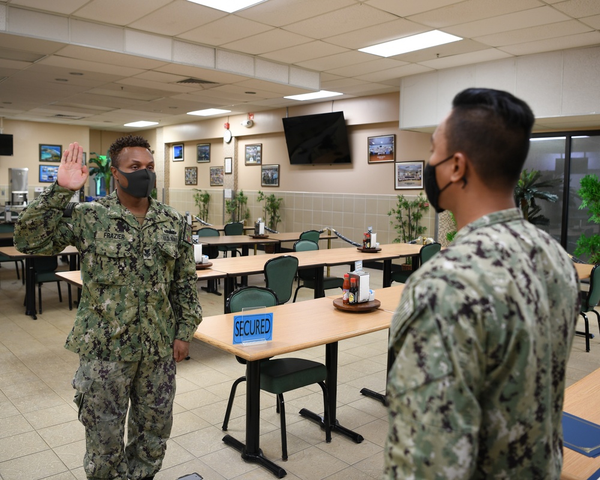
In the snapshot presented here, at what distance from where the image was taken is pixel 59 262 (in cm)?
1038

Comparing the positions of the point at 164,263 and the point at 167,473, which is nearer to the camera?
the point at 164,263

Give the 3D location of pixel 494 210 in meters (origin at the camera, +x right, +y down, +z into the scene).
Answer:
(0.39, -0.06, 1.05)

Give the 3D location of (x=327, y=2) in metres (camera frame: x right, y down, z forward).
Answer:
(0.28, -2.36, 5.24)

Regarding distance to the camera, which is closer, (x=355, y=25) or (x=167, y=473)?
(x=167, y=473)

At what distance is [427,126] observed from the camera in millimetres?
8477

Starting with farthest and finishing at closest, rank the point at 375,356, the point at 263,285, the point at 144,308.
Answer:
the point at 263,285
the point at 375,356
the point at 144,308

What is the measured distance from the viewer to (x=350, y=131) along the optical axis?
1095cm

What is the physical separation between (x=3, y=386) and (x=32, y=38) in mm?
3914

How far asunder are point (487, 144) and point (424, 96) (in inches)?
310

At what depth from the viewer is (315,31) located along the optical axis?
6207 millimetres

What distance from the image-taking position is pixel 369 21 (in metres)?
5.84

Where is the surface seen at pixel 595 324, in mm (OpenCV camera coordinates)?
(3611, 1030, 6449)

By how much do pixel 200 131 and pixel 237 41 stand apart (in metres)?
7.71

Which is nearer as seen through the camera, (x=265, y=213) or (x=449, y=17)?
(x=449, y=17)

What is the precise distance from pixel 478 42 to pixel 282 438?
18.4 feet

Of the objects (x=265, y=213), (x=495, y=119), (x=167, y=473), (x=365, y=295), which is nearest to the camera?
(x=495, y=119)

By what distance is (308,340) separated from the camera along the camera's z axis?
113 inches

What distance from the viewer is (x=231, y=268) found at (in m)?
5.36

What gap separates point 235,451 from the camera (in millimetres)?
3182

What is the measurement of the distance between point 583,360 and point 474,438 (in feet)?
16.0

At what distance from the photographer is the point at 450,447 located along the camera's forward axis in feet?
2.91

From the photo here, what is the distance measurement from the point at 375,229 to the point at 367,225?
246 millimetres
